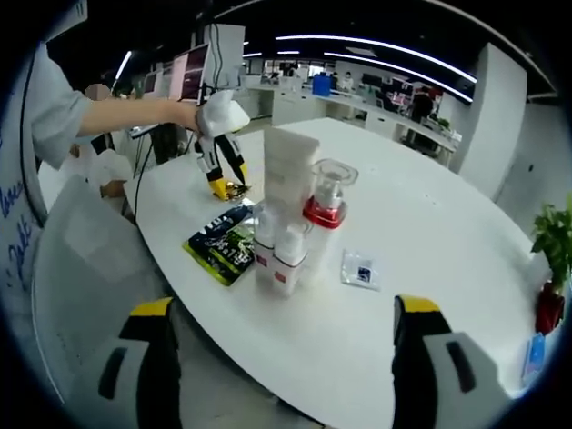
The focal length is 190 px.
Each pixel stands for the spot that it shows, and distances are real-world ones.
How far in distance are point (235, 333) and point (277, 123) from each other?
10.257 feet

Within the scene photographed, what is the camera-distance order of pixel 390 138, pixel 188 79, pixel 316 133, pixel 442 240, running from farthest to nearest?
1. pixel 390 138
2. pixel 316 133
3. pixel 188 79
4. pixel 442 240

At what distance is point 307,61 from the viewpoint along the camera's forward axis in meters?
3.99

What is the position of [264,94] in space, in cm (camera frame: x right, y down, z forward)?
(-43.4, -238.3, 325.8)

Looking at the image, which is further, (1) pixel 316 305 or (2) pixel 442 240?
(2) pixel 442 240

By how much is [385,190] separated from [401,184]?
0.10 m

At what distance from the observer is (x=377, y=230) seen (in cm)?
33.9

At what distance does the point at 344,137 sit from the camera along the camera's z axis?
0.77m

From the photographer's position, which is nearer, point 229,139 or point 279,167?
point 279,167

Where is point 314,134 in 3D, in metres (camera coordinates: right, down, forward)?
(0.120, -0.344, 0.761)

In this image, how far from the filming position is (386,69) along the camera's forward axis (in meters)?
3.23

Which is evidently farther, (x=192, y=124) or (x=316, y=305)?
(x=192, y=124)

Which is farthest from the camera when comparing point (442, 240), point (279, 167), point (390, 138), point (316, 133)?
point (390, 138)

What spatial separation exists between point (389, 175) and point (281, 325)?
0.54 meters

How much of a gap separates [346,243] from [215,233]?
0.22 meters

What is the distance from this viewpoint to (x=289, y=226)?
0.17m

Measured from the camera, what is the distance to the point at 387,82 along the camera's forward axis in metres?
3.38

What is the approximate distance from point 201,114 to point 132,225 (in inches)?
9.74

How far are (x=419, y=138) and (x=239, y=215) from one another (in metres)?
3.13

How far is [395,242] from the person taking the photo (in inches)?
12.56

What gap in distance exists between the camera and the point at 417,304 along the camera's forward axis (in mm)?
76

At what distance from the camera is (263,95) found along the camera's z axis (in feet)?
10.71

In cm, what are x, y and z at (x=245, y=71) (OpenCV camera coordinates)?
(-85.2, -298.8, 309.9)
